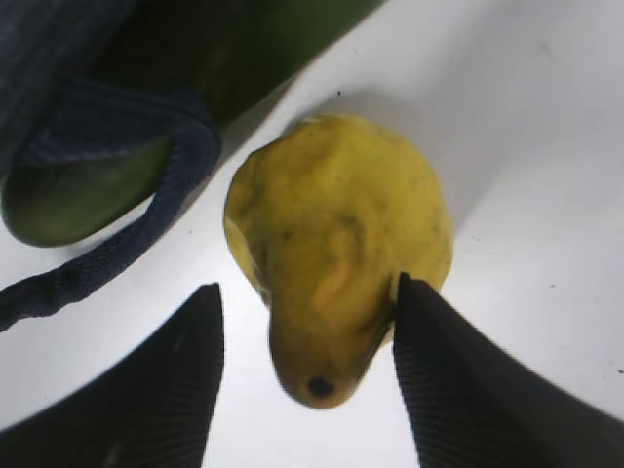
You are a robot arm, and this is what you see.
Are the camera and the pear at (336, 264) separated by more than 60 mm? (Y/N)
Y
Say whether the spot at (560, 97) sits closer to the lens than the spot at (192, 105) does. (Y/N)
N
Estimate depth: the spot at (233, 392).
207 mm
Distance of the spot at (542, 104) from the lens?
165 mm
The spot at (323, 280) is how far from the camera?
110 mm
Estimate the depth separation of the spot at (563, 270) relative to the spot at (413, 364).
72 mm
